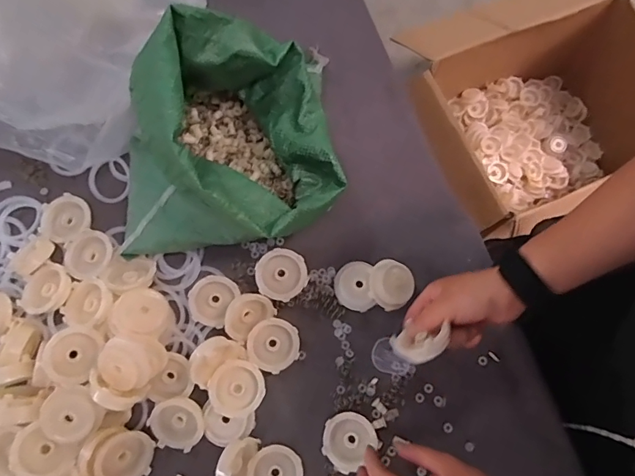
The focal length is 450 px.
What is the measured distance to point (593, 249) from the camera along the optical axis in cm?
35.9

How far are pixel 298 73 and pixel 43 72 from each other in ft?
0.926

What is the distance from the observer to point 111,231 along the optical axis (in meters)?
0.519

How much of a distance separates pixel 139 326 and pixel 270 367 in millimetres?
138

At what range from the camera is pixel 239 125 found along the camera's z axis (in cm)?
54.2

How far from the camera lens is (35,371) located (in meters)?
0.448

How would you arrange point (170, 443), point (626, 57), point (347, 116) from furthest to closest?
point (626, 57) → point (347, 116) → point (170, 443)

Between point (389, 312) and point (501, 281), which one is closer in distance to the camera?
point (501, 281)

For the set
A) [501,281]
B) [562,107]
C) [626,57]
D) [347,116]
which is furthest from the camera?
[562,107]

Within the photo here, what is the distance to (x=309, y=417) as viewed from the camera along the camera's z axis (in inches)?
18.74

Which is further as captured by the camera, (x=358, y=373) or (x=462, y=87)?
(x=462, y=87)

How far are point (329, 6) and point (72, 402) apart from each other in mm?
564

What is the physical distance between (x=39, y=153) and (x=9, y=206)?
3.58 inches

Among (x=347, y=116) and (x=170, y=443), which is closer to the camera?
(x=170, y=443)

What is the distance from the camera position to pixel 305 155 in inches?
18.32

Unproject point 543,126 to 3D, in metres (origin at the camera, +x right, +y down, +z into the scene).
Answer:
(0.613, -0.301, 1.208)

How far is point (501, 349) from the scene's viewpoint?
0.497 m

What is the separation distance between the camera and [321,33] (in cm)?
60.6

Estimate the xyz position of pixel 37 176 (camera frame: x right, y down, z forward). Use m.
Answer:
(-0.330, -0.073, 0.539)

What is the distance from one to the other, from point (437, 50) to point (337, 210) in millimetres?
698

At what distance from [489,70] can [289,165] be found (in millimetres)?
938

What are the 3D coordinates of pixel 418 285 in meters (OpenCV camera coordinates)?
(0.113, 0.053, 0.503)

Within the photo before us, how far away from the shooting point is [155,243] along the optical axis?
0.491m
